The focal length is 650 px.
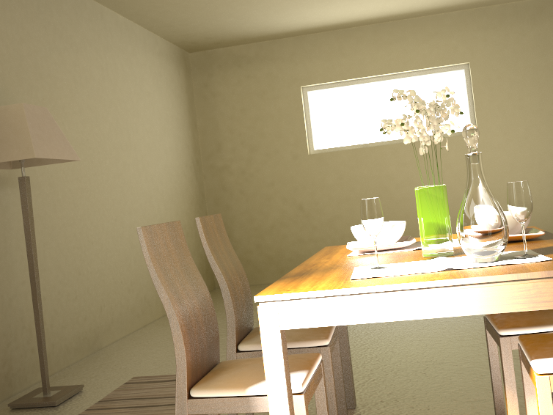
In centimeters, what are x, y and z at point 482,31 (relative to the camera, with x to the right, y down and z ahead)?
(241, -206, 741)

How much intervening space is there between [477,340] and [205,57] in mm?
5324

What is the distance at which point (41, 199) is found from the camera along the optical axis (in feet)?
15.6

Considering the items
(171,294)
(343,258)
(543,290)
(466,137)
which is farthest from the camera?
(343,258)

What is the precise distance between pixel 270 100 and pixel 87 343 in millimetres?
3948

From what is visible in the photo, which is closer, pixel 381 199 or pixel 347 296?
pixel 347 296

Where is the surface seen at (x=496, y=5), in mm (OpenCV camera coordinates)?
(2553, -2348, 7373)

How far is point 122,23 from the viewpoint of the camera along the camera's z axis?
6355mm

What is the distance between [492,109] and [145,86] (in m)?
3.93

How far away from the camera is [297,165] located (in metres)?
7.97

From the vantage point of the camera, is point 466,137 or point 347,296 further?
point 466,137

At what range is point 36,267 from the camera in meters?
4.04

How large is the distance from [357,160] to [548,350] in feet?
19.2

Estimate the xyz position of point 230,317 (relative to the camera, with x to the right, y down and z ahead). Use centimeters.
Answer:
(-19, 45, 273)

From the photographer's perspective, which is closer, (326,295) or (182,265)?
(326,295)

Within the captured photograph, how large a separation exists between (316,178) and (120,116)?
8.84 ft

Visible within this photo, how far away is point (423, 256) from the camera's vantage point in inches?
90.2

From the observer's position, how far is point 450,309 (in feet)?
5.76

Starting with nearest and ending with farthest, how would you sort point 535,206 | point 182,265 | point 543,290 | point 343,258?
1. point 543,290
2. point 182,265
3. point 343,258
4. point 535,206

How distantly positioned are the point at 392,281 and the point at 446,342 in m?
2.61

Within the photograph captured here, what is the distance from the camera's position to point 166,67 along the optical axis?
740cm

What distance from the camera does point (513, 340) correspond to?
244cm

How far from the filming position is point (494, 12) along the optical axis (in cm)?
738
